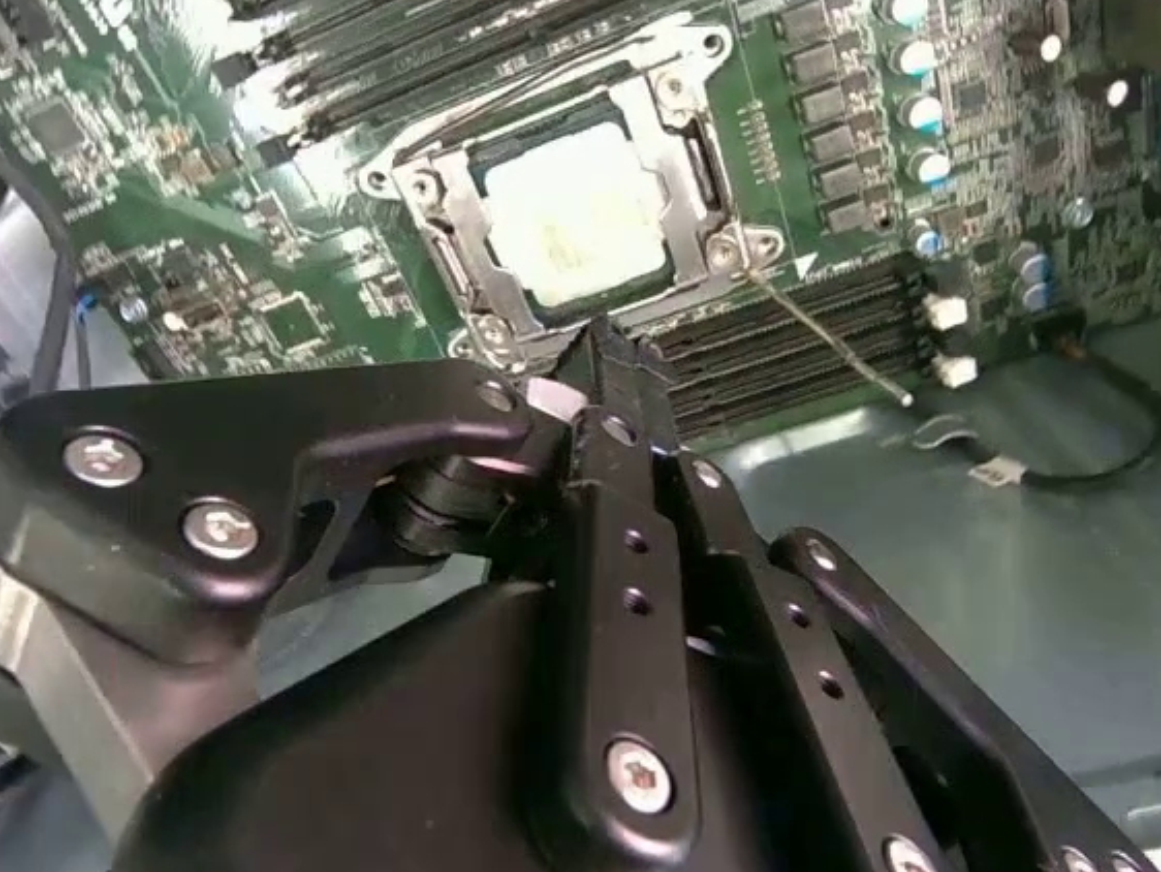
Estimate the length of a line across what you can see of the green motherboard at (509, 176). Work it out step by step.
Physical size ~ 30.2 cm
Edges: (34, 176), (1145, 176)
Apparent size = 1145 - 34 = 1111 px
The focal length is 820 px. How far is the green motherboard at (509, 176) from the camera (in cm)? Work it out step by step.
Distance from the camera = focal length * physical size / apparent size = 820 * 30.2 / 1111 = 22.3 cm
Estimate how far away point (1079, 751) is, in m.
0.15
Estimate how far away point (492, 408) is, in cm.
11.1
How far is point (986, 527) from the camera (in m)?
0.20
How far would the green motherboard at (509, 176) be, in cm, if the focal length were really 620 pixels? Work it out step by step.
Distance from the camera = focal length * physical size / apparent size = 620 * 30.2 / 1111 = 16.9 cm
